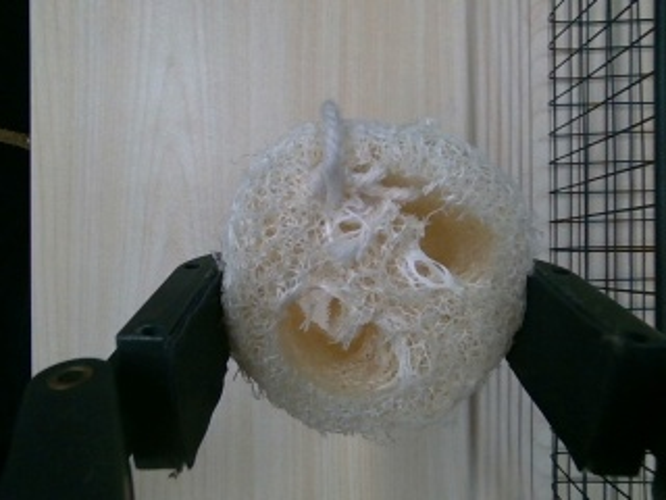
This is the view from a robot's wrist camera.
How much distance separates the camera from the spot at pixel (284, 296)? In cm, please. Close to 8.1 centimetres.
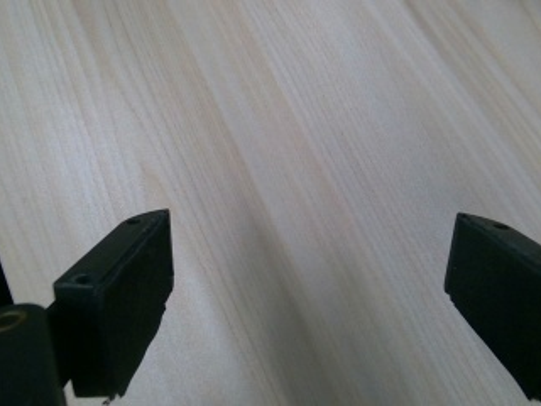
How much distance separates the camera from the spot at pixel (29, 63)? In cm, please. Close to 16.5 centimetres.
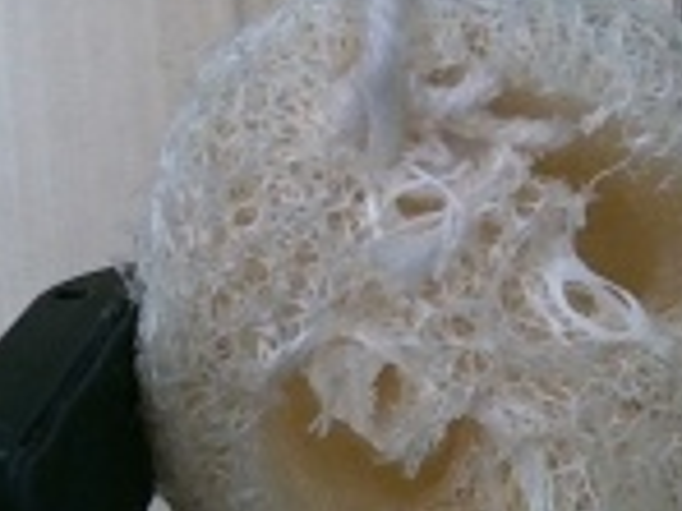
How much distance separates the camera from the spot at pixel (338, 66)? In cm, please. Close to 8.0 centimetres.
